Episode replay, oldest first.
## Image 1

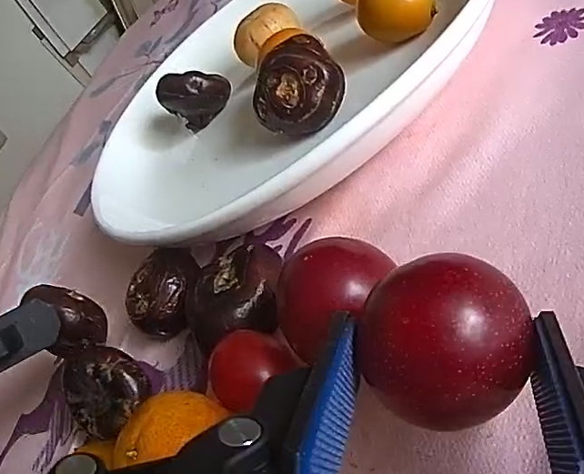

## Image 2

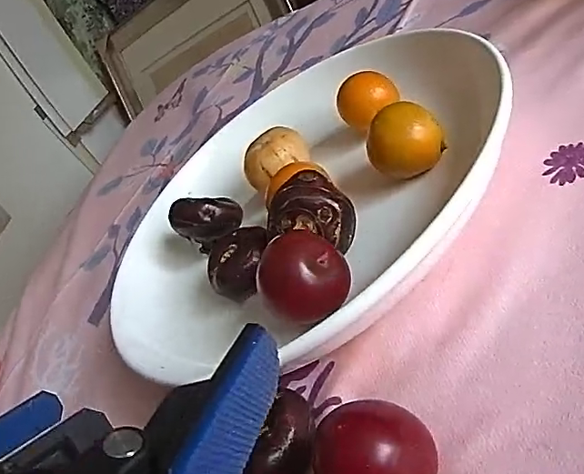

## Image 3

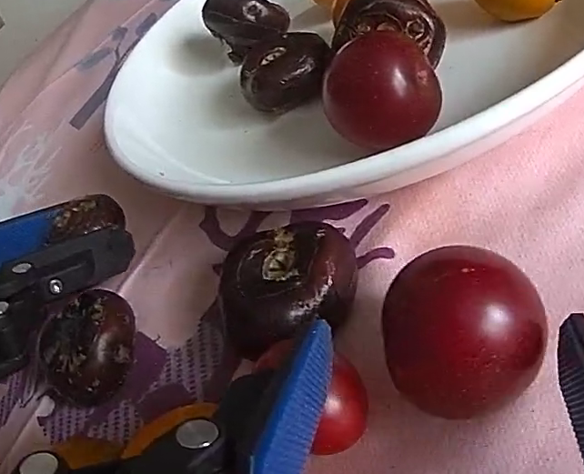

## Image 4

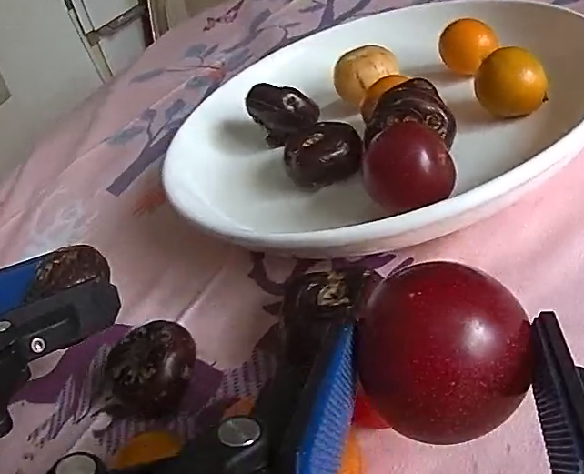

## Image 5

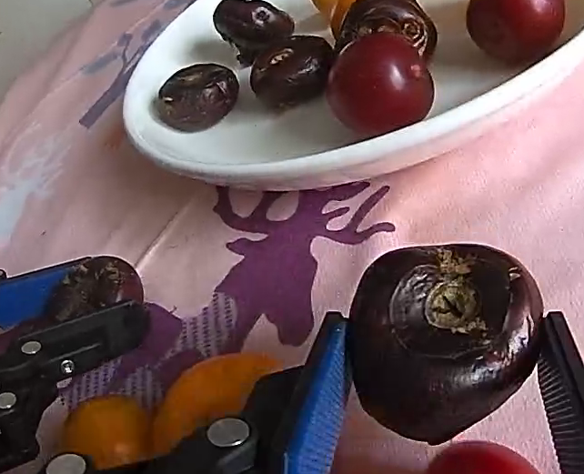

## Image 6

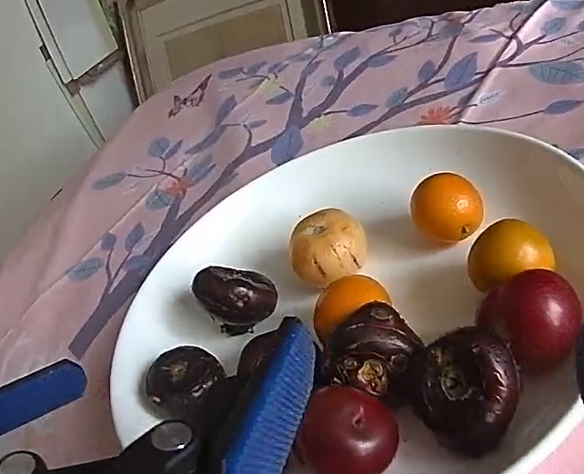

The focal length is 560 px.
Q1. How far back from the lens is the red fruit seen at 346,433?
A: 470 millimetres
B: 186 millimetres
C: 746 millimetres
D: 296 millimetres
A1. B: 186 millimetres

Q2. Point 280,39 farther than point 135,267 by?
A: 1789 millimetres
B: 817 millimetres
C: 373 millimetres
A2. B: 817 millimetres

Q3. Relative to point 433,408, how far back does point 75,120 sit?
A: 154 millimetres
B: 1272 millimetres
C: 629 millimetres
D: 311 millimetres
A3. B: 1272 millimetres

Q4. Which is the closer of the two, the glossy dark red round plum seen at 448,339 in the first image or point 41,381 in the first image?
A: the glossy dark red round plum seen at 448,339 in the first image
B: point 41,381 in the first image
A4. A: the glossy dark red round plum seen at 448,339 in the first image

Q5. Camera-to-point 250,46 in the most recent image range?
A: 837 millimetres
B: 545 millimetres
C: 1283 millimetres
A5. C: 1283 millimetres

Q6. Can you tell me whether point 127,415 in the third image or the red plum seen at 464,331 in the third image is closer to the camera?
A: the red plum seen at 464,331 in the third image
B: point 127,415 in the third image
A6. A: the red plum seen at 464,331 in the third image

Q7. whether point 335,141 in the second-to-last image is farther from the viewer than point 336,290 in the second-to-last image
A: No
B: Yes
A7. B: Yes

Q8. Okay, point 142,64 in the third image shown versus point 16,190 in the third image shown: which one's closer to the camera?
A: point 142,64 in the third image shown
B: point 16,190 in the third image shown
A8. A: point 142,64 in the third image shown

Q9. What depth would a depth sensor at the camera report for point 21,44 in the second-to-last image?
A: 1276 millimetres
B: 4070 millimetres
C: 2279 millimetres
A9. A: 1276 millimetres

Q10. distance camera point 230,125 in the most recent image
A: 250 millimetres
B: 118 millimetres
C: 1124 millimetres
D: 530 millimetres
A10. D: 530 millimetres

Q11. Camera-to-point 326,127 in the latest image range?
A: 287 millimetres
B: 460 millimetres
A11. B: 460 millimetres

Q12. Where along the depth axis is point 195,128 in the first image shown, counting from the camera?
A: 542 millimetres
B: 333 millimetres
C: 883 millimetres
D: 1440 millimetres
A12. B: 333 millimetres

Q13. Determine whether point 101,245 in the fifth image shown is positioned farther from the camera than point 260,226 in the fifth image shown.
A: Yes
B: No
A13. A: Yes

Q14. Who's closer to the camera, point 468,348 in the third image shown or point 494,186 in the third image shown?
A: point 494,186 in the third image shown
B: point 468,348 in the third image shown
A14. B: point 468,348 in the third image shown

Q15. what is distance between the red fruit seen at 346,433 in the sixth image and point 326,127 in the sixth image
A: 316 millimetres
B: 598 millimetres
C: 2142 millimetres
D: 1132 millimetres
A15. A: 316 millimetres

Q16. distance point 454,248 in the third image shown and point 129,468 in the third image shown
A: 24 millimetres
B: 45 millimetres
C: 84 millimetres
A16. C: 84 millimetres

